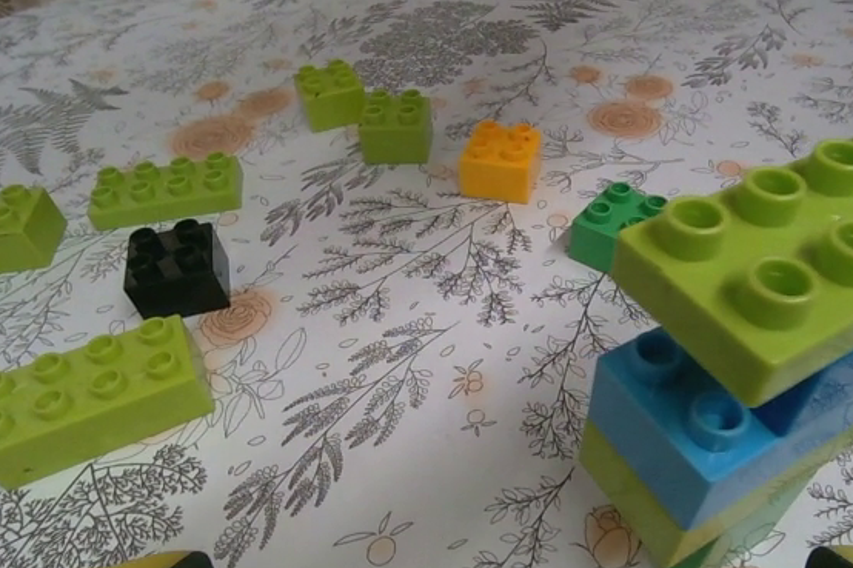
### The orange brick at (501, 157): how wide? A rough figure will do.
about 3 cm

### Depth to the black brick at (176, 268), please. A rough figure will do.
about 22 cm

### Not the pixel distance, the real one: how far is the orange brick at (501, 157) from the black brick at (176, 268)? A rough figure will do.
about 14 cm

